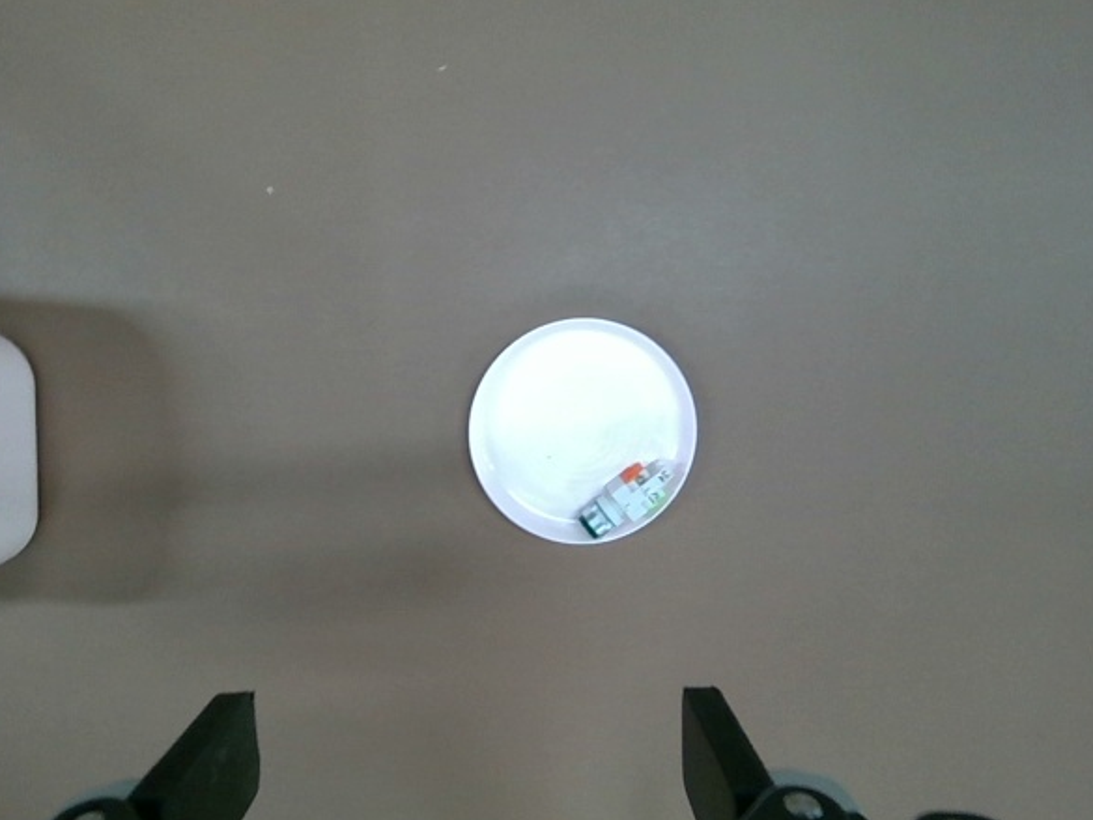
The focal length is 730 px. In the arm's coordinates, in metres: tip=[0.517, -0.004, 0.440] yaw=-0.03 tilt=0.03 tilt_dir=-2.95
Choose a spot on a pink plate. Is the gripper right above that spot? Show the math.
Pink plate: at (561, 411)
Going straight down, the gripper lands at: (514, 447)
Offset right in the picture ~ 0.039 m
Offset up in the picture ~ 0.028 m
Picture right, in the arm's axes = (cos(yaw), sin(yaw)) = (cos(-0.03), sin(-0.03)) = (1.000, -0.030)
Picture up, in the arm's axes = (-sin(yaw), cos(yaw)) = (0.030, 1.000)
Move = offset right * picture right + offset up * picture up = 0.039 * (1.000, -0.030) + 0.028 * (0.030, 1.000) = (0.040, 0.027) m
Goal = tip + move = (0.517, -0.004) + (0.040, 0.027) = (0.557, 0.023) m
Distance to move = sqrt(0.040**2 + 0.027**2) = 0.048 m
Lined up (within 0.02 m)? 0.048 >= 0.02, so no
